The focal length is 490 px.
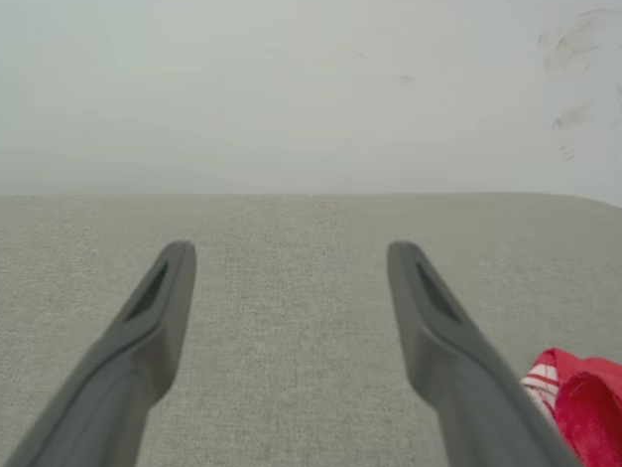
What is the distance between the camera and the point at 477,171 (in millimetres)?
641

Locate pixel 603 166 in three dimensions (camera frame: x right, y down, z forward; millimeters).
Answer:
(375, -86, 639)

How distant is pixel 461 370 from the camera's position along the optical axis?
0.08 metres

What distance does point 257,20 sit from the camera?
54.1 centimetres

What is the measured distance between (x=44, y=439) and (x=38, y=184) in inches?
26.36

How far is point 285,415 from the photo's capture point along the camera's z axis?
24.1cm

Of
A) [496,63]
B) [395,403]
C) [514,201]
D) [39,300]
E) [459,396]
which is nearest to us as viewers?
[459,396]

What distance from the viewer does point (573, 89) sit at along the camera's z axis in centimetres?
58.8

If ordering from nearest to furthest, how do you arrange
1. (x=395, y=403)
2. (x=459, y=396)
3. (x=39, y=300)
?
(x=459, y=396) < (x=395, y=403) < (x=39, y=300)

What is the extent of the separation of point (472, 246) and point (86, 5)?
481 millimetres

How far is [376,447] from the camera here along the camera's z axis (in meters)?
0.23

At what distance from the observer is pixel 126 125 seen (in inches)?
23.59

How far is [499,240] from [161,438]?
29.2 centimetres

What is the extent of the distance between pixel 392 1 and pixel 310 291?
0.37 m

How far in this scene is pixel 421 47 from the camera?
561mm

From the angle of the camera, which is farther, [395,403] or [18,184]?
[18,184]

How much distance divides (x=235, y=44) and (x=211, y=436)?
0.45m

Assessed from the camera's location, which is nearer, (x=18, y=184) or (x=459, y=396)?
(x=459, y=396)

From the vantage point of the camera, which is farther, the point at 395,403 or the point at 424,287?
the point at 395,403

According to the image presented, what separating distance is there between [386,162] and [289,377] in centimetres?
42.0

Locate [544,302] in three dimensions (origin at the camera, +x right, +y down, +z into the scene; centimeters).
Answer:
(15.3, 4.5, 32.7)

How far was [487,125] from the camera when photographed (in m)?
0.61

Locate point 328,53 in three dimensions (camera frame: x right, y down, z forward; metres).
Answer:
(0.020, -0.208, 0.561)
